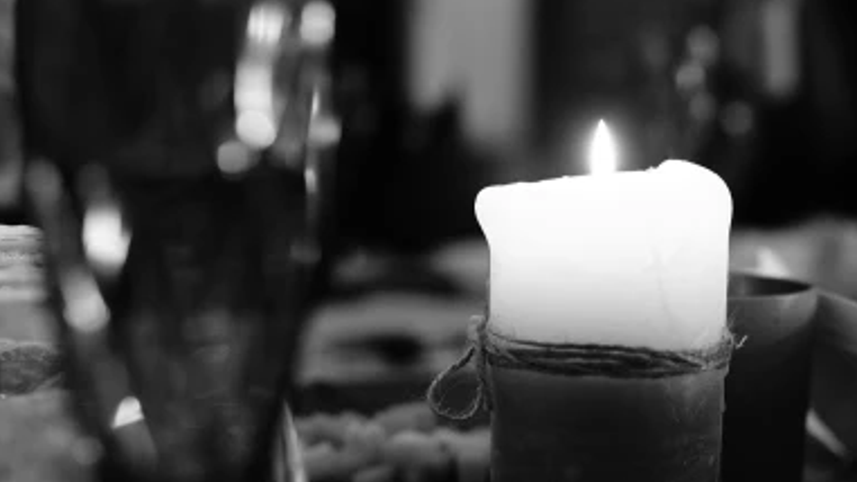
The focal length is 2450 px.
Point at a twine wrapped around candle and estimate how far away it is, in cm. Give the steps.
Location: (563, 363)
Endpoints: (432, 379), (741, 343)
Size in pixels = √((741 − 432)² + (379 − 343)²) = 311 px
Physical size ≈ 7.5 cm
Depth = focal length × physical size / size in pixels = 2450 × 7.5 / 311 = 59.1 cm
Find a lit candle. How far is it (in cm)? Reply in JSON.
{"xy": [606, 390], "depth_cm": 58.7}
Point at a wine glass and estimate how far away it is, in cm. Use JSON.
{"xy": [178, 356], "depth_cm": 45.9}
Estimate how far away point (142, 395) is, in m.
0.460
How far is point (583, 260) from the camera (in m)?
0.586
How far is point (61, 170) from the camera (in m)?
0.453
